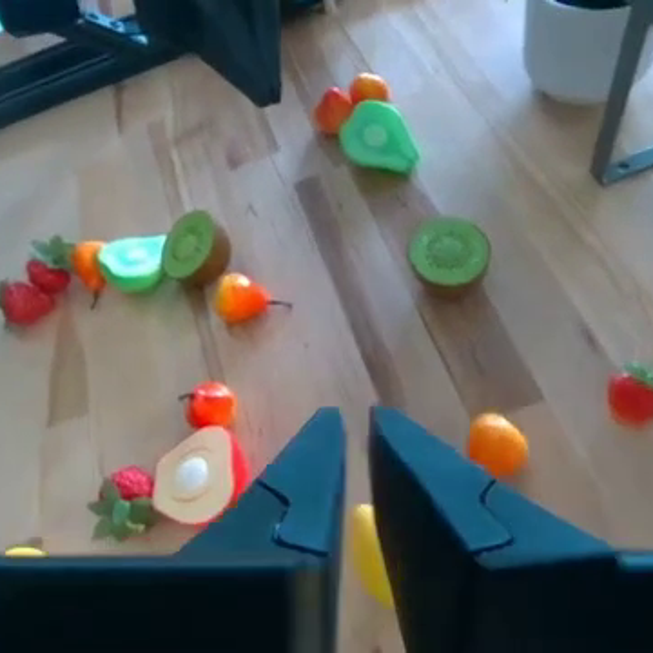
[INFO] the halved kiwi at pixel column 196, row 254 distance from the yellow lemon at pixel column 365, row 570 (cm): 22.5
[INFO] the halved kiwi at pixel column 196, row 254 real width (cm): 4.9
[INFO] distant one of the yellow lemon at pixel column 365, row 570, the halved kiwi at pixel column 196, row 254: halved kiwi
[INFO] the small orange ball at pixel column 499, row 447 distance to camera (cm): 30.1
